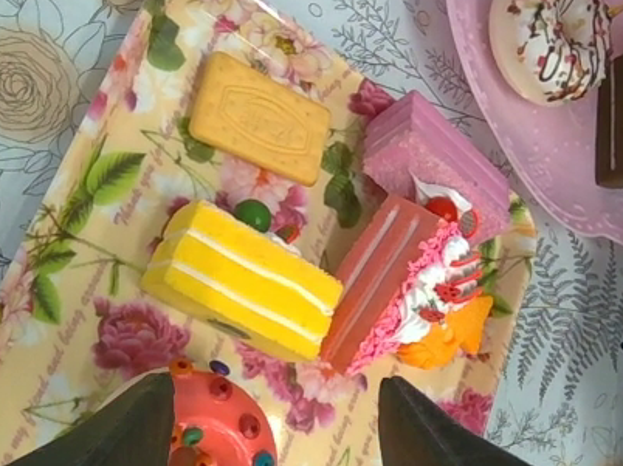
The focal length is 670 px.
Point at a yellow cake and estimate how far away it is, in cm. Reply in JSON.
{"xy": [222, 274], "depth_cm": 22.4}
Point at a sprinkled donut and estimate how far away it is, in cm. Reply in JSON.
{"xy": [550, 19], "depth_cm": 30.7}
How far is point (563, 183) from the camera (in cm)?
35.4
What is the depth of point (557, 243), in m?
0.360
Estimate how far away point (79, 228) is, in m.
0.230
